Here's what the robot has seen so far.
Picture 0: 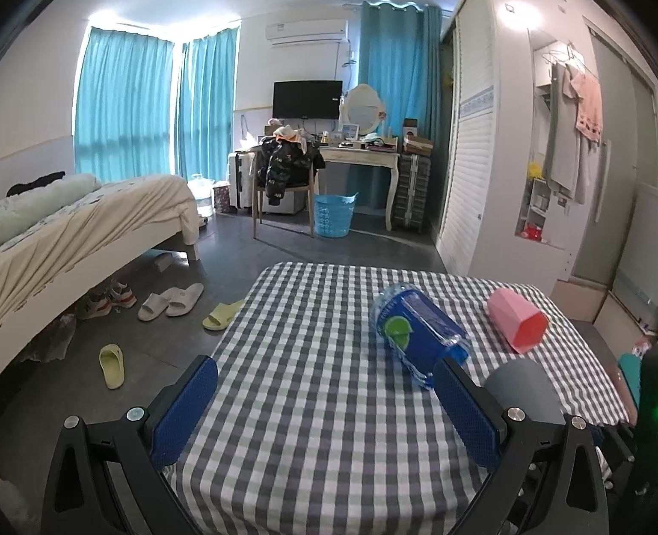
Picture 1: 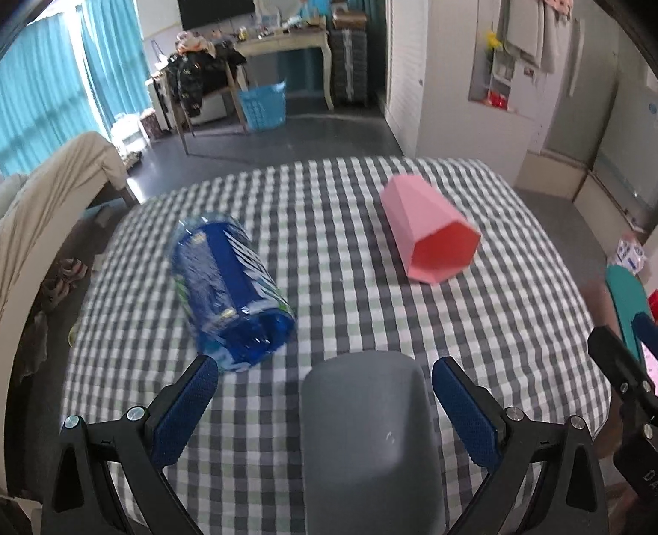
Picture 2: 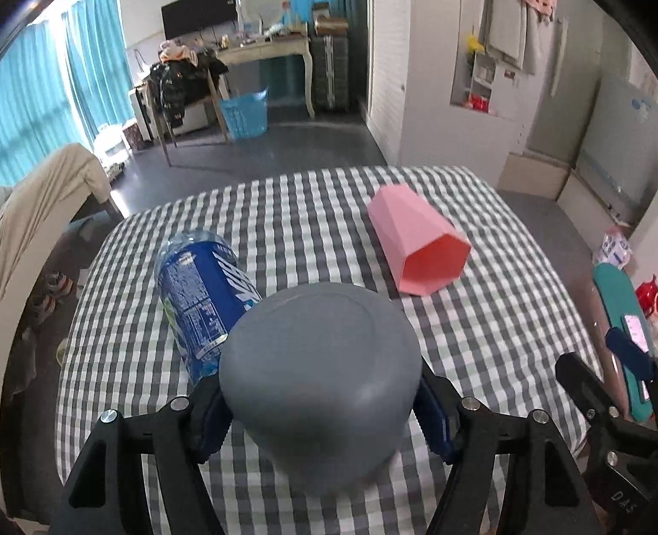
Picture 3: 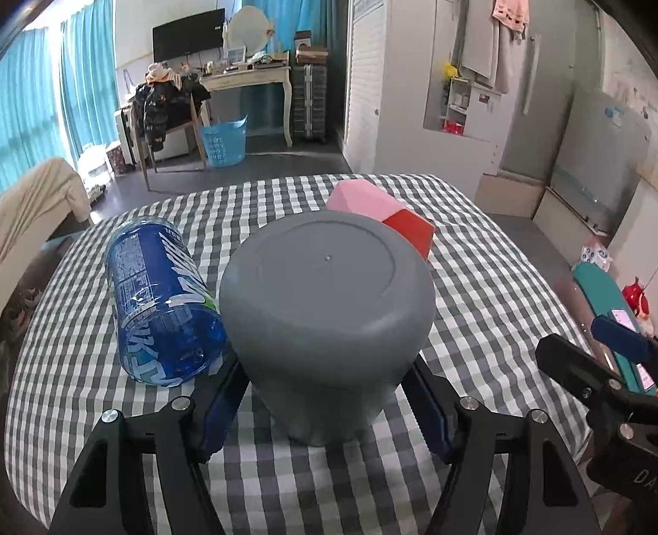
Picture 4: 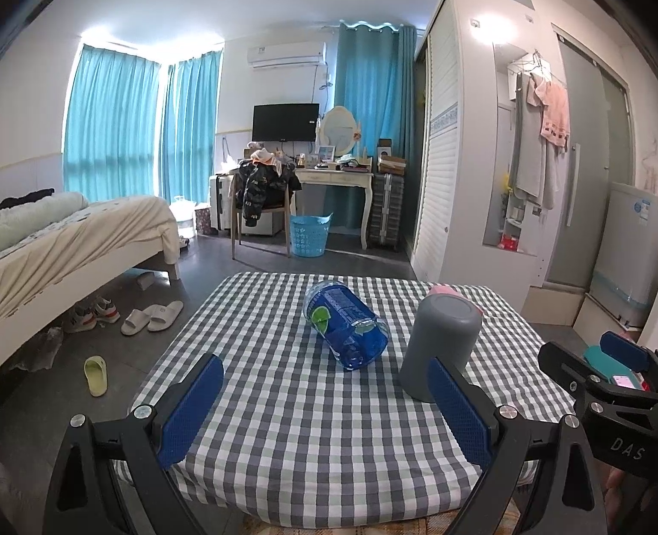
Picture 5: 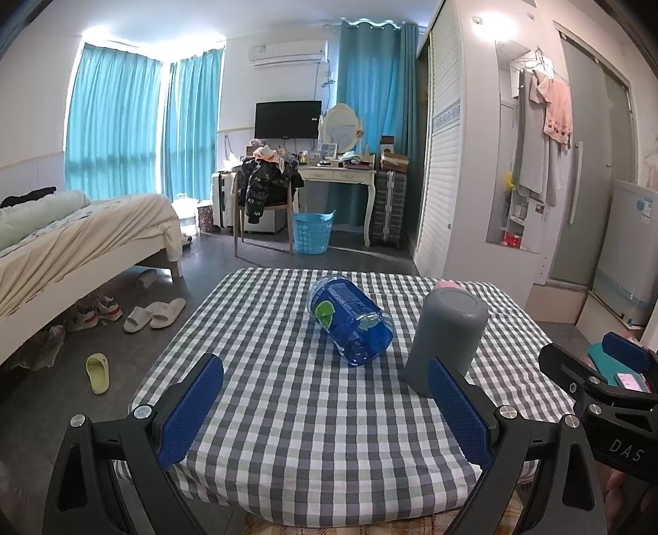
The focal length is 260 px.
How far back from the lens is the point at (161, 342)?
3.3 feet
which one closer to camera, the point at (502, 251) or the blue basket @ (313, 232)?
The point at (502, 251)
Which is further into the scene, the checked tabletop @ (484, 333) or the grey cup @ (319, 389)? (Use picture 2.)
The checked tabletop
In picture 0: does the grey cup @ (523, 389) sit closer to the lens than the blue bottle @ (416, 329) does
Yep
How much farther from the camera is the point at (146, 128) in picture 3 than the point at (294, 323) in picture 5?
2.6 feet
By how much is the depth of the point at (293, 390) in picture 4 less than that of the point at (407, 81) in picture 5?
6.3 feet
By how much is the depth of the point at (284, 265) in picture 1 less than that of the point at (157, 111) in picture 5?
7.7 feet
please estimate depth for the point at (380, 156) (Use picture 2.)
4.9 feet
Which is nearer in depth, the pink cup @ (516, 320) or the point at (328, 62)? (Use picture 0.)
The pink cup @ (516, 320)
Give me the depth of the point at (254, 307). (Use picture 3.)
0.2 feet
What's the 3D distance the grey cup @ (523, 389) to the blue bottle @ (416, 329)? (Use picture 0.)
0.4 feet
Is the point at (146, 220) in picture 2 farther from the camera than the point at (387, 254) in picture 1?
Yep
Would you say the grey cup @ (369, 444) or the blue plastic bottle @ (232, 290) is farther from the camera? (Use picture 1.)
The blue plastic bottle
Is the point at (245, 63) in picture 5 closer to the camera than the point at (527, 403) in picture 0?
Nope
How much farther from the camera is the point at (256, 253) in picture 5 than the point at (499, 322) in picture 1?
6.6 feet
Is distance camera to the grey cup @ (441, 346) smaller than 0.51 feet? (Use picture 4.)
Nope
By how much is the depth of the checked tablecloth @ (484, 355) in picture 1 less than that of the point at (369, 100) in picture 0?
6.7 feet
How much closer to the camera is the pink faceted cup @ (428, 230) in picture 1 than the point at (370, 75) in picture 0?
6.6 feet
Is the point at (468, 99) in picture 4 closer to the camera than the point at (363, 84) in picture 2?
Yep
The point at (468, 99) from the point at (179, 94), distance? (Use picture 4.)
11.8 feet
